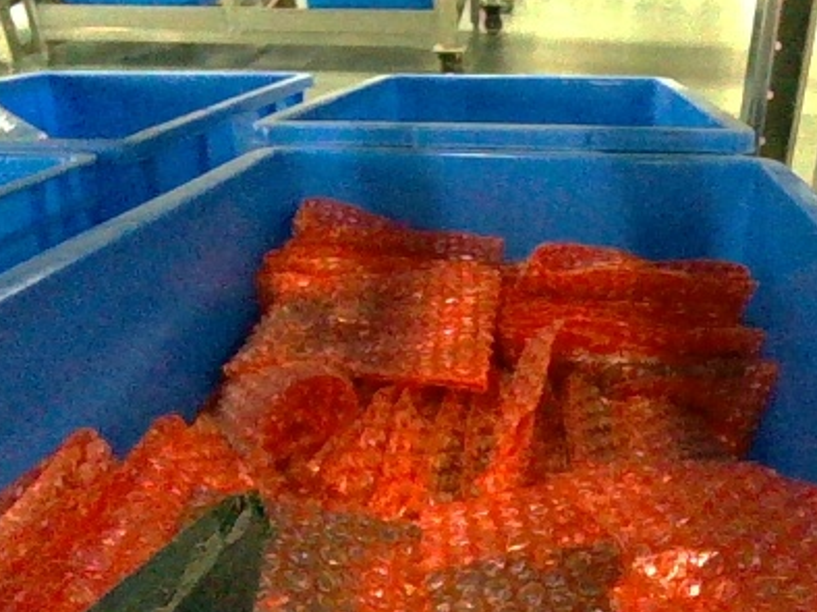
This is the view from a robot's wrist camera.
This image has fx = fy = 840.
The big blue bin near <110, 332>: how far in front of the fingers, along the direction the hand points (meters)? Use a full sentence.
Along the tool axis, the big blue bin near <110, 332> sits beyond the tool tip by 0.234m.

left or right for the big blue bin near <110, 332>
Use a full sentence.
With respect to the fingers, the big blue bin near <110, 332> is located on the left.

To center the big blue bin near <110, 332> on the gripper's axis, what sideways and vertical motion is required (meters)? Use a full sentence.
To center the big blue bin near <110, 332> on the tool axis, the gripper moves 0.189m left and 0.113m down.

